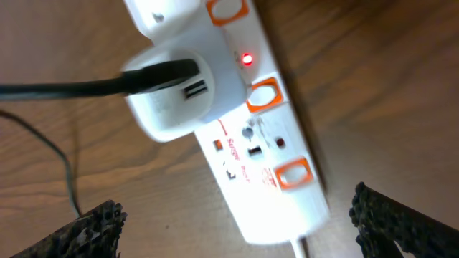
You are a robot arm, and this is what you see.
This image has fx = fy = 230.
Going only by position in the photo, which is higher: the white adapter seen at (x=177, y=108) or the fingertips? the white adapter seen at (x=177, y=108)
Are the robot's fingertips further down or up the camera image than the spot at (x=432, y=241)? up
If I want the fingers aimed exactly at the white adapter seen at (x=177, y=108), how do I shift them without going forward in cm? left by 2.6 cm, up by 3.1 cm
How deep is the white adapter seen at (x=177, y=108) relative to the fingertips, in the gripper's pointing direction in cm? 4.0 cm
